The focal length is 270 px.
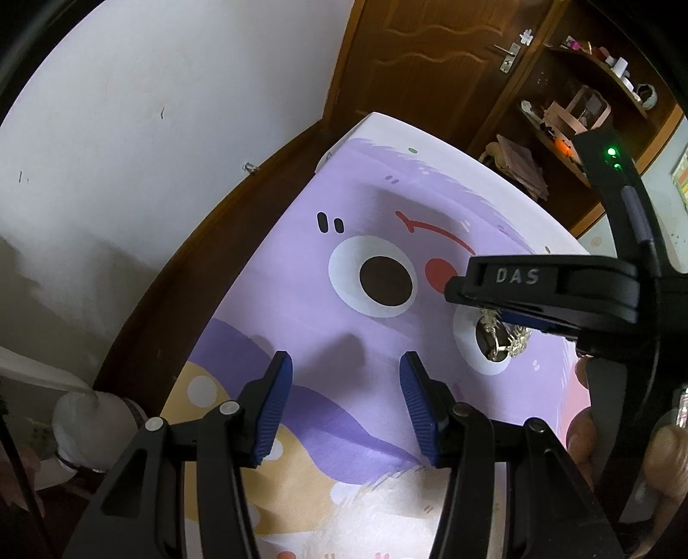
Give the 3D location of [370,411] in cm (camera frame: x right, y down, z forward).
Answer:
(1.6, 6.9, 14.2)

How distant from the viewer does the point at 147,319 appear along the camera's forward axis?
0.728m

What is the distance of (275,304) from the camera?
0.159 meters

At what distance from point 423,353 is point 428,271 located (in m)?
0.068

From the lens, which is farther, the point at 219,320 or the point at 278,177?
the point at 278,177

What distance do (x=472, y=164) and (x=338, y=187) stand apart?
0.242 meters

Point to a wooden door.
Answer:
[430,65]

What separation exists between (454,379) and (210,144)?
0.880 meters

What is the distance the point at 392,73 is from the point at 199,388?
1.555 meters

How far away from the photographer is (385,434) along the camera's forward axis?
0.450ft

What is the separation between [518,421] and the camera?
0.158 meters

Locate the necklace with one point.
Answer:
(503, 340)

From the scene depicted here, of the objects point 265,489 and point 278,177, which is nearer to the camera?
point 265,489

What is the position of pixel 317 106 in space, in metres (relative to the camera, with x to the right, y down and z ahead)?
(-0.136, -1.047, 1.225)

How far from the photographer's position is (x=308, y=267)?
177 millimetres

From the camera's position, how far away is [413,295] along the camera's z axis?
0.187m

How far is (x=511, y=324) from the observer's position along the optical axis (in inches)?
7.42

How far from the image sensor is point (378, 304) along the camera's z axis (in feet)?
0.580

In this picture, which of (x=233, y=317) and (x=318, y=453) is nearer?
(x=318, y=453)
